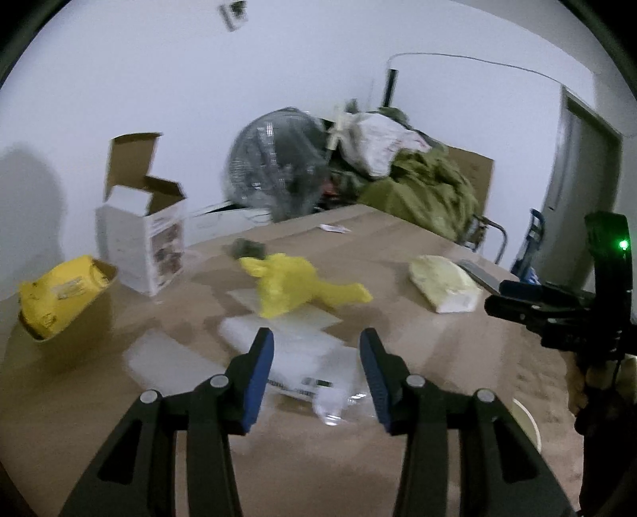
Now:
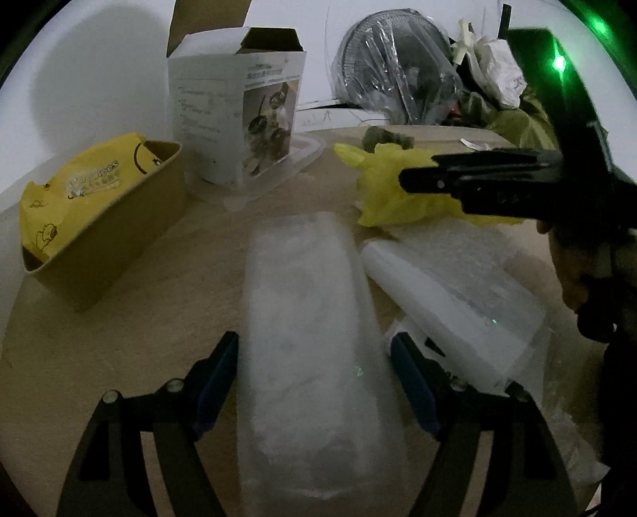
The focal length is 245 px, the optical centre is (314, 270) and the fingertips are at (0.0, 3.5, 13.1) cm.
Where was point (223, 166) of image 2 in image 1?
[142, 281]
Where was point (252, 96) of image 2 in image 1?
[156, 238]
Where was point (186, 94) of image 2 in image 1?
[117, 233]
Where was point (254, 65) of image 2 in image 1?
[155, 220]
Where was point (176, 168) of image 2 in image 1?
[117, 283]
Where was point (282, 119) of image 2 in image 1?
[176, 246]
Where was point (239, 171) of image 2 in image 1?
[152, 284]
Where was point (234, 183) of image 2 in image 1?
[150, 292]
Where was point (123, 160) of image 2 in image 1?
[84, 276]
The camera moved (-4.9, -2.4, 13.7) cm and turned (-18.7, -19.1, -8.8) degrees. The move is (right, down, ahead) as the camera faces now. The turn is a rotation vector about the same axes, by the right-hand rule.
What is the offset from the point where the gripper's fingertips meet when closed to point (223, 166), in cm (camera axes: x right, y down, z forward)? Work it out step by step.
Match in image 1: (142, 281)
Lens distortion: too large to triangulate
Estimated depth: about 18.8 cm
Right of the camera: about -8.0 cm
Down from the camera: about -9.1 cm
From the fingertips = (right, down, depth) - fingertips = (-8.0, -9.1, 18.8) - (0.0, 3.5, 13.1) = (-8.0, -12.6, 5.7) cm
Between the fingers? no
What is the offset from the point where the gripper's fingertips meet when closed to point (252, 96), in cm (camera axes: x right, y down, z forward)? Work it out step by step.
Match in image 1: (156, 238)
Lens distortion: too large to triangulate
Estimated depth: about 14.6 cm
Right of the camera: about -4.7 cm
Down from the camera: about -13.2 cm
From the fingertips = (right, down, depth) - fingertips = (-4.7, -13.2, 14.6) - (0.0, 3.5, 13.1) = (-4.7, -16.7, 1.5) cm
Between the fingers? no
